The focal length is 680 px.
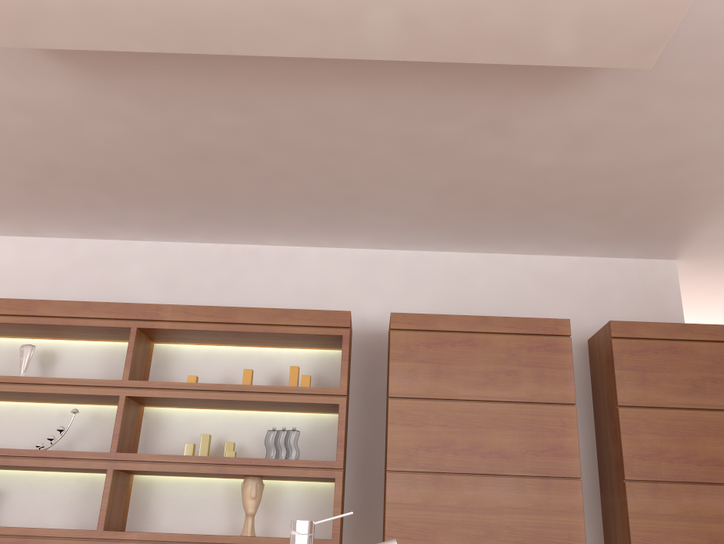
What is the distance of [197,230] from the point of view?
381 centimetres

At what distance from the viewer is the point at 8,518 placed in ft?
11.1

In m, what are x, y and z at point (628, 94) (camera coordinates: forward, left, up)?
(2.50, -0.98, 0.65)

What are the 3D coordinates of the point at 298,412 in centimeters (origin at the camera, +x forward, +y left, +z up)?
(355, 33, -73)

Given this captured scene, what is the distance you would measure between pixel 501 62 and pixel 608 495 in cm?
225

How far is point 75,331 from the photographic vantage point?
352cm

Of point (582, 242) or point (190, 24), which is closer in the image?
point (190, 24)

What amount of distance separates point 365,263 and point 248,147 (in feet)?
3.90

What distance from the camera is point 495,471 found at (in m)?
3.15

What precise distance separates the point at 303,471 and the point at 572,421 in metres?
1.29

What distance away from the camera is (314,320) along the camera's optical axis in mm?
3413

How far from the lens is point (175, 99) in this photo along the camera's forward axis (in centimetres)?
266

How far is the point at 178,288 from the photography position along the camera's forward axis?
3.87m

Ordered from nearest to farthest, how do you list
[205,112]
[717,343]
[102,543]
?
[205,112], [102,543], [717,343]

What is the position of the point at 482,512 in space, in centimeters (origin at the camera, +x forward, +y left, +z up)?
(308, -55, -109)

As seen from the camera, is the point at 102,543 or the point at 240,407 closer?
the point at 102,543

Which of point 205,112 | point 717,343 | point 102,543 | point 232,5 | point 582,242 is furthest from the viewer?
point 582,242

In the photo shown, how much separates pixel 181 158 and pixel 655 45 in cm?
199

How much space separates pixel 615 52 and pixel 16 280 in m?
3.36

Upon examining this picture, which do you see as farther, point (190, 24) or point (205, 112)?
point (205, 112)

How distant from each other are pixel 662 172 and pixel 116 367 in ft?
9.41

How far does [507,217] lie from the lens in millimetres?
3496

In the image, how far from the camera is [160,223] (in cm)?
374
